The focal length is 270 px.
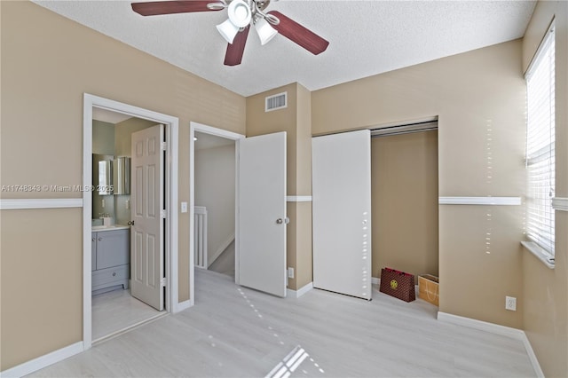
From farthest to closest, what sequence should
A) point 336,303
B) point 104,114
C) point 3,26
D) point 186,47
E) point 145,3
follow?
point 104,114 → point 336,303 → point 186,47 → point 3,26 → point 145,3

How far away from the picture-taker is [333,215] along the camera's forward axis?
10.9 feet

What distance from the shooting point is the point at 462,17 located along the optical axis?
2021 mm

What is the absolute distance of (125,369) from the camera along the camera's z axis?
1.88 meters

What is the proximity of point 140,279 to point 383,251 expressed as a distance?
300cm

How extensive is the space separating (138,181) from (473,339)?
3.64m

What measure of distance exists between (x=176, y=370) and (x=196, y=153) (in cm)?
377

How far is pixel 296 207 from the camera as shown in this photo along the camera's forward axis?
3.27m

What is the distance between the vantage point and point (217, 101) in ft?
10.7

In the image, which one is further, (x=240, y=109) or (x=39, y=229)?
(x=240, y=109)

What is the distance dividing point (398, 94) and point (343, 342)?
2484mm

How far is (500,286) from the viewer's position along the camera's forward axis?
2.32 meters

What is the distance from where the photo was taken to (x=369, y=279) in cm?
307

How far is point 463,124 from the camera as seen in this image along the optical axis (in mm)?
2502

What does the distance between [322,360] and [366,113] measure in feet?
8.16

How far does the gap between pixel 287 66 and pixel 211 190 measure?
8.82ft

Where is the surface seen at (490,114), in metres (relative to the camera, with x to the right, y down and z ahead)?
(1.84, -0.66, 2.38)

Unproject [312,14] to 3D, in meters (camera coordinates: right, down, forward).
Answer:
(0.21, -1.29, 1.99)

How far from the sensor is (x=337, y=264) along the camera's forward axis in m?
3.28

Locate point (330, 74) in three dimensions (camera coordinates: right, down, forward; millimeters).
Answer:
(519, -1279, 2984)

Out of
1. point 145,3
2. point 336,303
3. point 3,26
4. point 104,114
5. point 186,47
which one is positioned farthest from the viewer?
point 104,114

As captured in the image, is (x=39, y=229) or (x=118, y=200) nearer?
(x=39, y=229)
